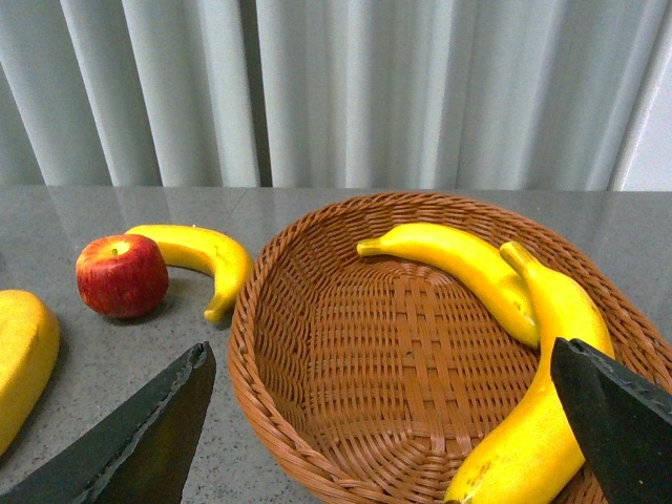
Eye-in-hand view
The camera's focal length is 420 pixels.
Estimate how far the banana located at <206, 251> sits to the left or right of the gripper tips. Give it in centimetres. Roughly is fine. 13 centimetres to the left, roughly.
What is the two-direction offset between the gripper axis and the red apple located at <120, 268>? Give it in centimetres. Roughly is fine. You'd move 18 centimetres to the left and 10 centimetres down.
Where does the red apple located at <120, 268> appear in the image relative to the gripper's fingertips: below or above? The red apple located at <120, 268> appears above the gripper's fingertips in the image.
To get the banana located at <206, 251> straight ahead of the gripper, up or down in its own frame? For pointing at the banana located at <206, 251>, the required vertical shift in the gripper's own frame is down.
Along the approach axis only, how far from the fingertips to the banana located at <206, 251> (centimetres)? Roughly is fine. Around 27 centimetres forward.
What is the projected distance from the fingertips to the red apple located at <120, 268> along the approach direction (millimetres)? That'd be 207 millimetres.
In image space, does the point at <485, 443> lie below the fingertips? Yes.
